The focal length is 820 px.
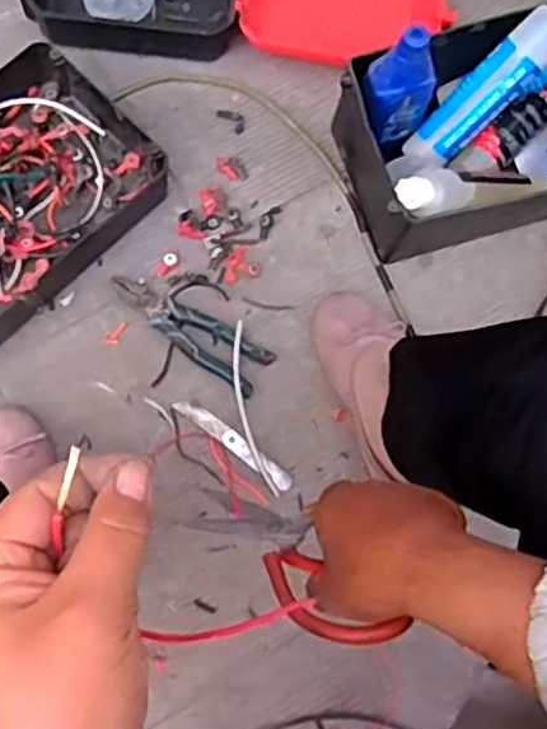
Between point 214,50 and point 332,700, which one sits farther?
point 214,50

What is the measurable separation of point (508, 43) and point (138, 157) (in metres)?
0.408

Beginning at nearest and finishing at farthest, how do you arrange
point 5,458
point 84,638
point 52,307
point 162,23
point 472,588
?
1. point 84,638
2. point 472,588
3. point 5,458
4. point 52,307
5. point 162,23

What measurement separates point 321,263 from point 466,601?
55.0 cm

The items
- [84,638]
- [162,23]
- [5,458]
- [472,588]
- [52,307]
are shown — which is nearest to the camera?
[84,638]

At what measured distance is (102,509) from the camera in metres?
0.289

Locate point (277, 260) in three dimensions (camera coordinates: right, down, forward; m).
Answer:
(0.003, -0.117, 0.913)

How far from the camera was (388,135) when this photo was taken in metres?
0.902

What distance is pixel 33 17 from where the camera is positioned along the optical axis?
926 mm

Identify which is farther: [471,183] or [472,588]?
[471,183]

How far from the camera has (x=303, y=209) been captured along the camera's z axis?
0.930m

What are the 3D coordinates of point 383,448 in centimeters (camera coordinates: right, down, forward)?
(10.5, 8.1, 81.5)

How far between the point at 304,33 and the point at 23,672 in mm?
849

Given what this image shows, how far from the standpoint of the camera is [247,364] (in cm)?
88.5

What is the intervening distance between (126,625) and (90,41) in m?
0.831

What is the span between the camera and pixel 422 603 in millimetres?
430

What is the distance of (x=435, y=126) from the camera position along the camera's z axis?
2.965 ft

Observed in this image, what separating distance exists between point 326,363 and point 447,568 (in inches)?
18.37

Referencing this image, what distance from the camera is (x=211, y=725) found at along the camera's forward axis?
797 millimetres

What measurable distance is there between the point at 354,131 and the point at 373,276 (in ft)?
0.518

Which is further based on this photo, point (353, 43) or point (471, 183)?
point (353, 43)

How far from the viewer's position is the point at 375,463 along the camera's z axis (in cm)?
82.9

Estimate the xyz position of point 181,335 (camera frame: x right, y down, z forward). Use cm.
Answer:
(-10.1, -3.2, 87.6)
